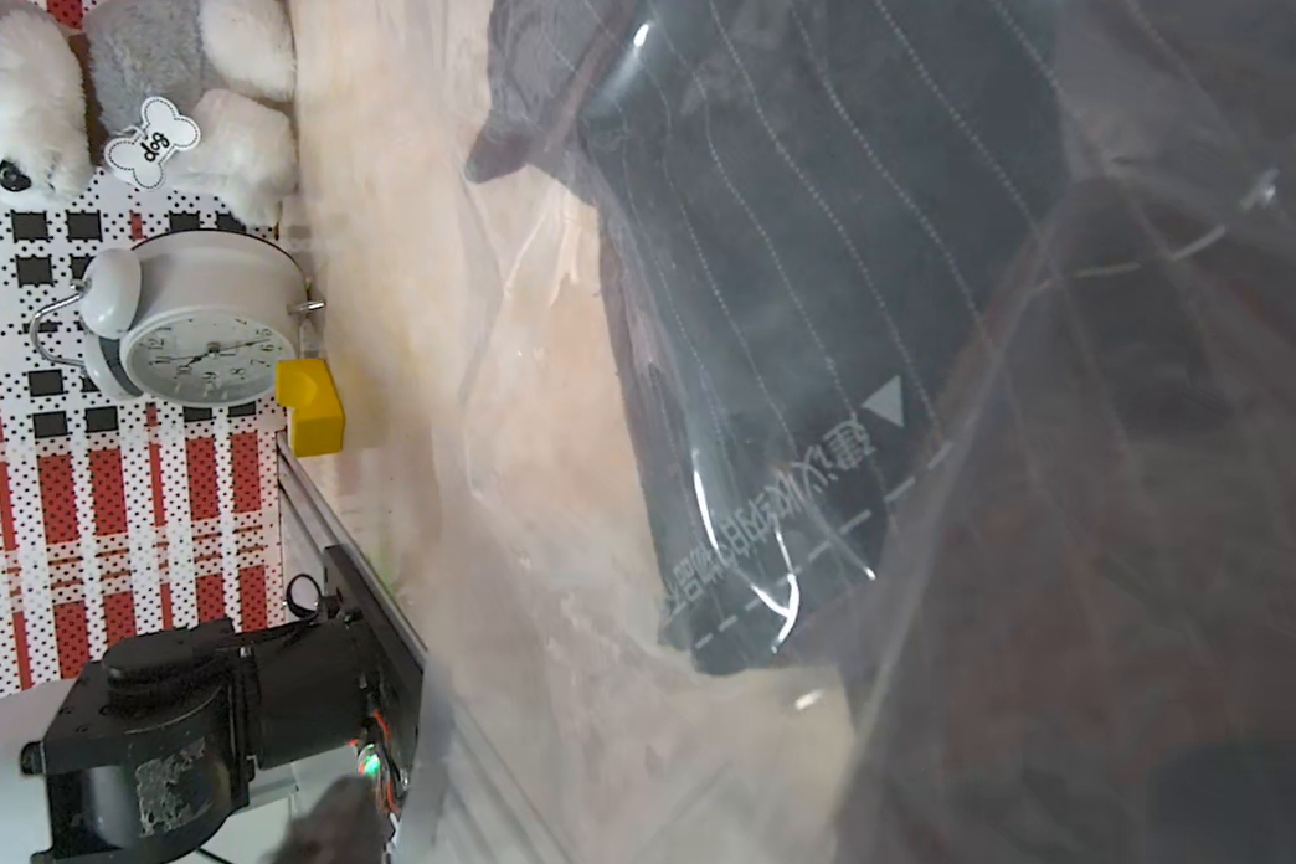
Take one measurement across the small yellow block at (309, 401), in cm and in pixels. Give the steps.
Real span ~ 5.9 cm
Edge pixels: (297, 360), (325, 453)
Span in pixels = sqrt((325 - 297)**2 + (453 - 360)**2) = 97 px
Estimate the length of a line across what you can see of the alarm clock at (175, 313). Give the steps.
Real span ~ 10.3 cm
Edge pixels: (167, 402), (183, 231)
Span in pixels = sqrt((183 - 167)**2 + (402 - 231)**2) = 172 px
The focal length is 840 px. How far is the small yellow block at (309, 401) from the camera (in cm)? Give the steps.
Depth = focal length * real span / span in pixels = 840 * 5.9 / 97 = 51.1 cm
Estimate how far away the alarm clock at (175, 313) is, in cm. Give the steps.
Depth = focal length * real span / span in pixels = 840 * 10.3 / 172 = 50.3 cm
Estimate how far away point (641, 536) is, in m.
0.218
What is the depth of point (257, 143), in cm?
54.7
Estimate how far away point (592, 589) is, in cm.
24.5
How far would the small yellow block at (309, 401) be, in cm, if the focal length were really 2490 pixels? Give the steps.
Depth = focal length * real span / span in pixels = 2490 * 5.9 / 97 = 151.5 cm
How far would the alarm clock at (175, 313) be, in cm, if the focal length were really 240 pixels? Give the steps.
Depth = focal length * real span / span in pixels = 240 * 10.3 / 172 = 14.4 cm
